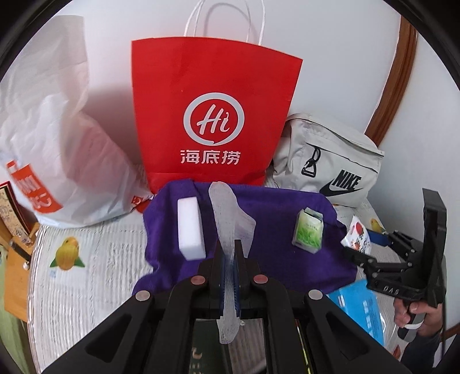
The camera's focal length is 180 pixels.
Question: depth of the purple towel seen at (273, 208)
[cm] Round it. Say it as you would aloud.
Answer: thirty-five centimetres

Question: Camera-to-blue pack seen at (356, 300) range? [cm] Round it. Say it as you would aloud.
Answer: eighteen centimetres

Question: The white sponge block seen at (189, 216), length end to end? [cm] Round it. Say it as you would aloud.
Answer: nine centimetres

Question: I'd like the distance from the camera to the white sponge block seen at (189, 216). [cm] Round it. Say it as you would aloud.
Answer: twenty-four centimetres

